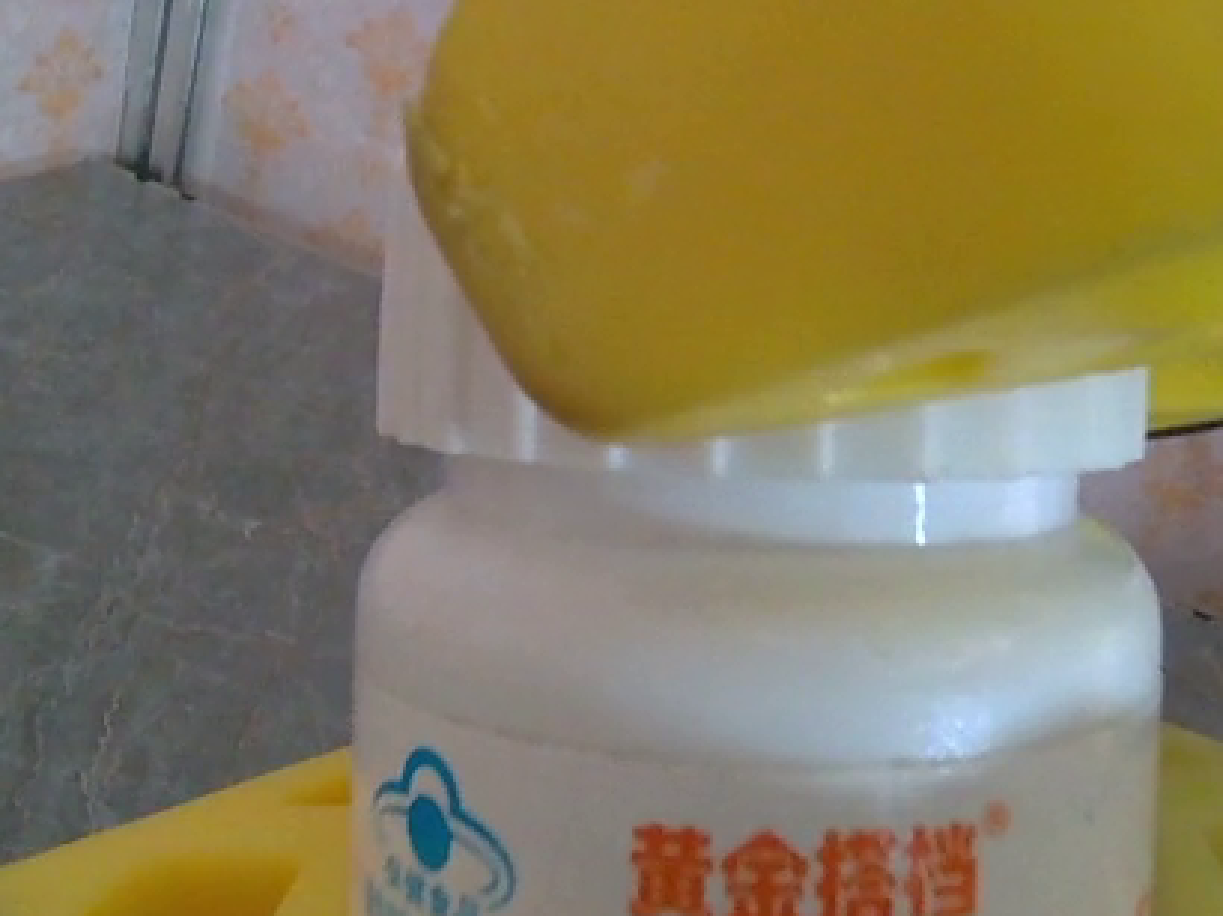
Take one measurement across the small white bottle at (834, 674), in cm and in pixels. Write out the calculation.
Real size ~ 4.3 cm
Endpoints: (356, 669), (1158, 678)
Apparent size = sqrt((1158 - 356)**2 + (678 - 669)**2) = 802 px
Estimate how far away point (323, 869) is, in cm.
6.8
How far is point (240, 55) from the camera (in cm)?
68.6
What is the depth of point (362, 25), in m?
0.664
